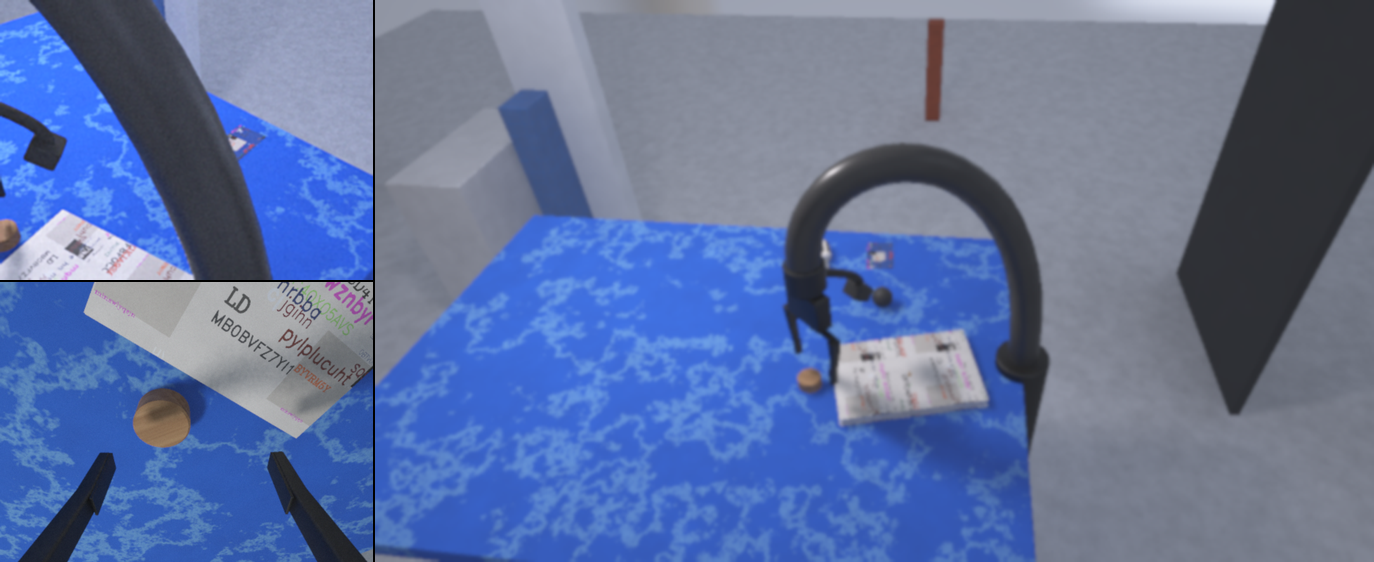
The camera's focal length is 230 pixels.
The surface at (257, 356) is how far from the camera (m)?
0.133 meters
Camera-to-cylinder @ (162, 418) range (m)?
0.152 meters
What's the distance to the surface at (37, 459) from the camera position (m)?
0.198 meters
i need the depth for the surface at (210, 411)
I need it in m.
0.173 meters
is the camera less than 0.3 meters away from the surface at (157, 467)
(yes/no)
yes
